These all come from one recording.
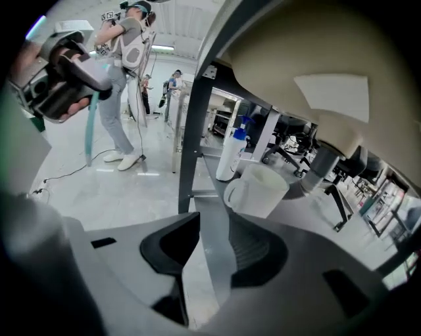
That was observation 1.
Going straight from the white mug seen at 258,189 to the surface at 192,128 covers 29.0 centimeters.
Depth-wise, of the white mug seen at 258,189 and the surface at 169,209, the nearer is the white mug seen at 258,189.
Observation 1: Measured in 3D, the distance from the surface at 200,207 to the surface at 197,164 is 70.8 centimeters.
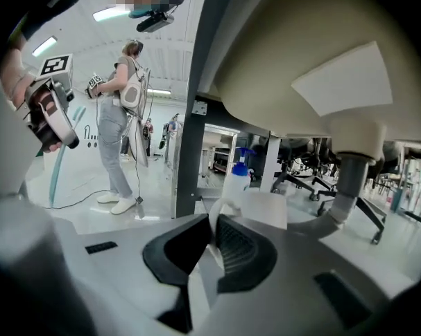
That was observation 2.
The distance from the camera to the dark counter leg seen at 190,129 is 30.2 centimeters.
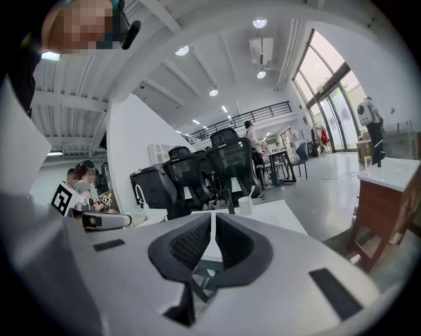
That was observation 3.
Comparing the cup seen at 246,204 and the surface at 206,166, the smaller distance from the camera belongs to the cup seen at 246,204.
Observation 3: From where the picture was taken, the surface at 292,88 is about 344.9 centimeters away.
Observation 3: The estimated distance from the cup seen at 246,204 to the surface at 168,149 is 326.8 centimeters.
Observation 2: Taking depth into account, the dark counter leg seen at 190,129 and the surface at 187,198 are 22.8 centimeters apart.
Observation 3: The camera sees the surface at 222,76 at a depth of 420.2 centimeters.
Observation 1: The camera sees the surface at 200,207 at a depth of 47.2 centimeters.
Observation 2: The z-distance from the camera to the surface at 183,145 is 30.7 centimeters.
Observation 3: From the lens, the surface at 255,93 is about 494.2 centimeters away.
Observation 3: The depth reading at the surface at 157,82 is 386.7 centimeters.
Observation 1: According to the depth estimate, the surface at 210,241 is 33.1 centimeters from the camera.
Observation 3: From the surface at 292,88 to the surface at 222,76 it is 375.4 centimeters.
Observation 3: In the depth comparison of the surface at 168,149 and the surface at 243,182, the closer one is the surface at 243,182.
